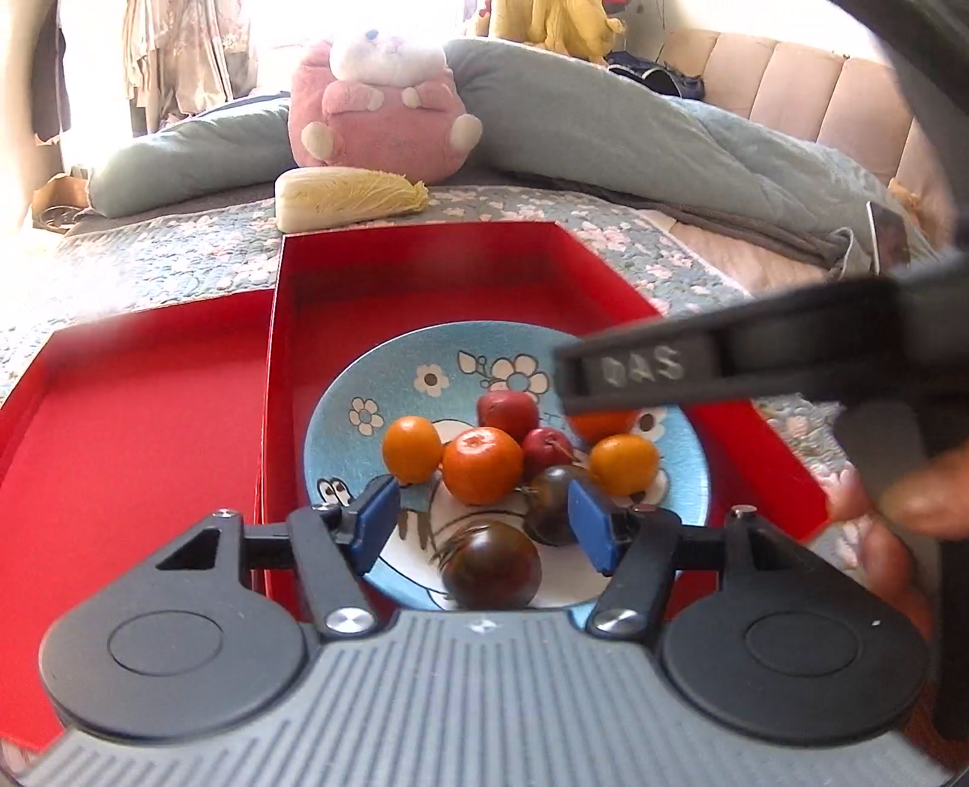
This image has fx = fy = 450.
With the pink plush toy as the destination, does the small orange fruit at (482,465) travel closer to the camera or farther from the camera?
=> farther
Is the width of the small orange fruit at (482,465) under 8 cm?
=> yes
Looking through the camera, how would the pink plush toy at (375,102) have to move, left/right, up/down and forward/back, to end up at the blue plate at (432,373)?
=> right: 14 cm, down: 42 cm, back: 30 cm
